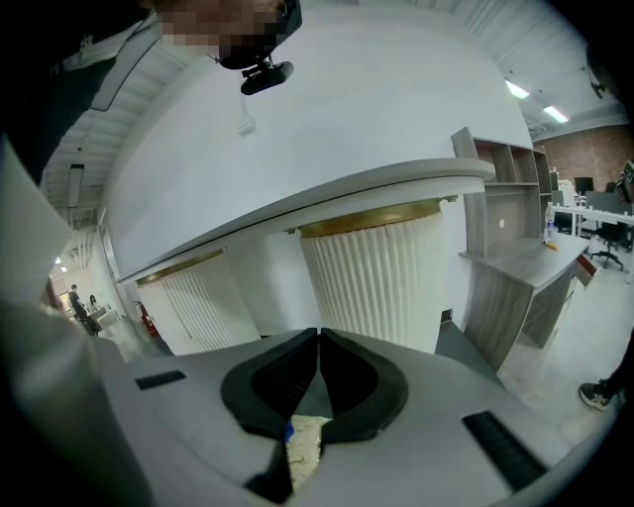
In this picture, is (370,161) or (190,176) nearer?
(370,161)

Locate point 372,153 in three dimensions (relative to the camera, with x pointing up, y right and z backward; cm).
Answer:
(44.6, 24.9, -58.4)

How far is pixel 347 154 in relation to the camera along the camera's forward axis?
23.73 inches

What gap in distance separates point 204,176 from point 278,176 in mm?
500

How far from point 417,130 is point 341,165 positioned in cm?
42.9

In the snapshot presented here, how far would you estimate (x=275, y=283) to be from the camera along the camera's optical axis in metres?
0.77

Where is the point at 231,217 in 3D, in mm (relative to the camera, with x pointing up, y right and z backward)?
(195, -480, -751)

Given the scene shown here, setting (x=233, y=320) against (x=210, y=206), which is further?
(x=210, y=206)

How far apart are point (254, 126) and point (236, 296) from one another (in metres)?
0.86

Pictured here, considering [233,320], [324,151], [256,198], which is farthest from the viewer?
[256,198]

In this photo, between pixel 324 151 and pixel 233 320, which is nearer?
pixel 233 320

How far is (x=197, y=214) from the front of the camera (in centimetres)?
77.7

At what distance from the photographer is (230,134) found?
638 mm

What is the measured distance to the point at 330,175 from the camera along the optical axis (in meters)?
0.64

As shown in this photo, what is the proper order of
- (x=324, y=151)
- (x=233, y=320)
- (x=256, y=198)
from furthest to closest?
(x=256, y=198) → (x=324, y=151) → (x=233, y=320)

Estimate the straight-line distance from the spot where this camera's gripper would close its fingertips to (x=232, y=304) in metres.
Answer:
0.58

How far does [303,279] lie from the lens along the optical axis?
2.451 ft

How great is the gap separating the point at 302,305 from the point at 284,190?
60.1cm

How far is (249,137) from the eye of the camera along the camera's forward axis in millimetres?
634

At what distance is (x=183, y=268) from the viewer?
372 mm

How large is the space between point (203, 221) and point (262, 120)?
671mm

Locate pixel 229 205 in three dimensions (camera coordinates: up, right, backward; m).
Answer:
(0.260, -0.489, -0.737)

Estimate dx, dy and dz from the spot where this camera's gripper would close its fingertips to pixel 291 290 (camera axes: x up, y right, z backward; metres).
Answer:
(-0.149, -0.132, -0.663)

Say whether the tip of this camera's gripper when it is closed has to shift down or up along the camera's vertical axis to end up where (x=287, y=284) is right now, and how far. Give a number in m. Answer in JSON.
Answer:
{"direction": "down", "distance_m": 0.116}

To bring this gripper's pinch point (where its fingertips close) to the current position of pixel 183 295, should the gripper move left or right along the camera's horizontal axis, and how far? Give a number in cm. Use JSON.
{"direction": "left", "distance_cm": 41.6}

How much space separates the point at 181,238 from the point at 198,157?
1.817 feet

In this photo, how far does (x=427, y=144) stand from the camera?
1.725ft
